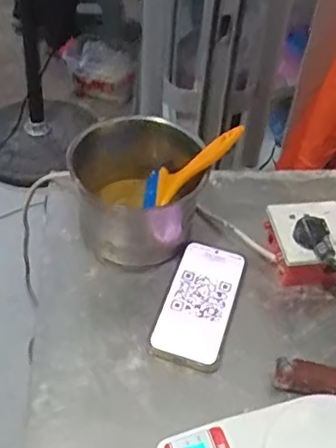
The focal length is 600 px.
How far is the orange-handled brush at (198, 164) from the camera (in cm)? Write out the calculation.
Opposite edges: (142, 208), (239, 125)
Physical span across the line of sight ≈ 14.5 cm
Span in pixels = √((239 - 142)² + (208 - 125)²) = 128 px
Distance from the camera = focal length × physical span / span in pixels = 600 × 14.5 / 128 = 68.0 cm
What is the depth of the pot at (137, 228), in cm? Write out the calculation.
Opposite edges: (137, 115), (137, 267)
Physical span across the line of sight ≈ 17.6 cm
Span in pixels = 267 - 115 = 152 px
Distance from the camera = focal length × physical span / span in pixels = 600 × 17.6 / 152 = 69.5 cm
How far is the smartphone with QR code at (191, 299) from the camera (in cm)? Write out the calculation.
Opposite edges: (215, 247), (182, 365)
Physical span across the line of sight ≈ 13.5 cm
Span in pixels = √((215 - 182)² + (365 - 247)²) = 123 px
Distance from the camera = focal length × physical span / span in pixels = 600 × 13.5 / 123 = 65.9 cm
